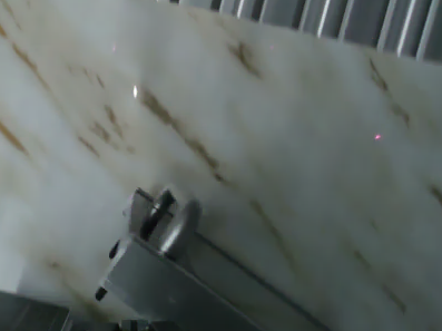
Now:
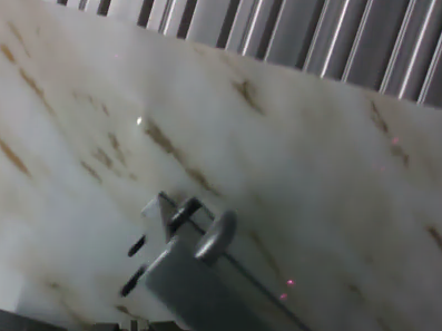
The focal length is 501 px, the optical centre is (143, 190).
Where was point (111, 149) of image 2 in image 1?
[108, 123]
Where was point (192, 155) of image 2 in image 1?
[190, 124]
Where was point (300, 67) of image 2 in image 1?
[296, 26]
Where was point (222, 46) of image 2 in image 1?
[216, 7]
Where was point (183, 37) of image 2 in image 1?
[176, 1]
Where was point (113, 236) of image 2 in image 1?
[113, 211]
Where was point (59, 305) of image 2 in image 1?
[62, 285]
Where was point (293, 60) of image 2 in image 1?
[288, 23]
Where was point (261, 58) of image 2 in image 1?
[256, 18]
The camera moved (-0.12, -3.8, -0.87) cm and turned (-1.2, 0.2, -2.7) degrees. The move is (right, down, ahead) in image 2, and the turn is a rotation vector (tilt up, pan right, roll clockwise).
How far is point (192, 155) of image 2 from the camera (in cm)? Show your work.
Same point in image 1: (190, 124)
Lens distortion: small
With the camera's turn undone = (190, 124) rotated by (1.2, -0.2, 2.7) degrees = (192, 116)
Shift in y = 116 - 155 = -39 px
Pixels from centre = 116 - 190 = -74 px
Depth = (focal length * move down - pixels from centre * move ahead) / shift = (501 * (-3.8) - (-74) * (-0.87)) / (-39) = (-1903.8 - 64.38) / (-39) = -1968.18 / (-39) = 50.5 cm
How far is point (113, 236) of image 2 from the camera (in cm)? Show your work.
Same point in image 1: (113, 211)
Lens distortion: small
With the camera's turn undone = (113, 211) rotated by (1.2, -0.2, 2.7) degrees = (111, 199)
Shift in y = 199 - 236 = -37 px
Pixels from centre = 199 - 190 = 9 px
Depth = (focal length * move down - pixels from centre * move ahead) / shift = (501 * (-3.8) - 9 * (-0.87)) / (-37) = (-1903.8 - (-7.83)) / (-37) = -1895.97 / (-37) = 51.2 cm
